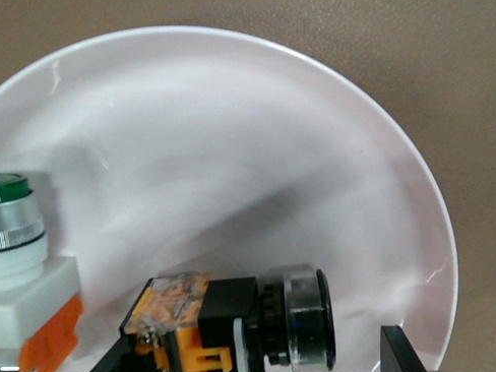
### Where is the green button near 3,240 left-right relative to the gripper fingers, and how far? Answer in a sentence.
The lateral shift required before the jaws line up with the green button near 3,240 is 3.0 in left.

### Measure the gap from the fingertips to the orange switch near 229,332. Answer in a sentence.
The gap from the gripper tips to the orange switch near 229,332 is around 1.8 in.

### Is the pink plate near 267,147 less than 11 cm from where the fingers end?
Yep.

